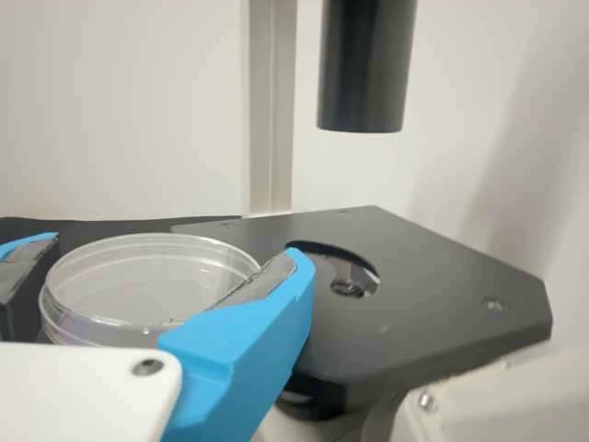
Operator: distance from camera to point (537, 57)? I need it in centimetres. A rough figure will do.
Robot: It's 34 cm away.
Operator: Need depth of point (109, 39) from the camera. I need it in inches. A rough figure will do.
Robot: I'd say 21 in.
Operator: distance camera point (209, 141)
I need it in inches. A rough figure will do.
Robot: That's 24 in.
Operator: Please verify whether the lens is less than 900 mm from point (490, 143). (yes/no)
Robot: yes
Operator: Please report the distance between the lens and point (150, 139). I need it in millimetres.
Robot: Somewhere near 604 mm.
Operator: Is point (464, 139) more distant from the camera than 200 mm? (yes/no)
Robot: yes
